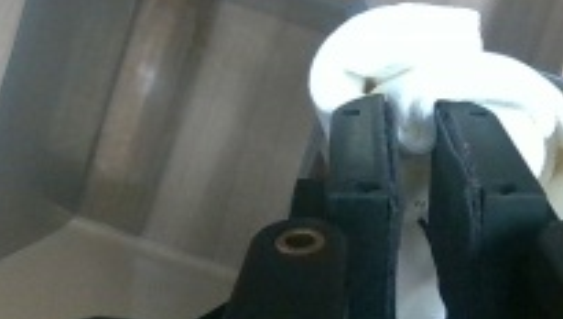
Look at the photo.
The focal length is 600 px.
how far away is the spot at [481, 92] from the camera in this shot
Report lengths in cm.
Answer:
Roughly 9.6 cm from the viewpoint.
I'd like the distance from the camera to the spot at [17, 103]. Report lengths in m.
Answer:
Around 0.124 m.
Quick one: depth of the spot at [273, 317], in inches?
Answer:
The spot at [273, 317] sits about 2.3 in away.
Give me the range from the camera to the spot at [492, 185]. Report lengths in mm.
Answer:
Roughly 73 mm from the viewpoint.
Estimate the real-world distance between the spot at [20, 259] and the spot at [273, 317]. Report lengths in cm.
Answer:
Looks like 10.3 cm.
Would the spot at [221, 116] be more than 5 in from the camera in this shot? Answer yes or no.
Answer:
yes
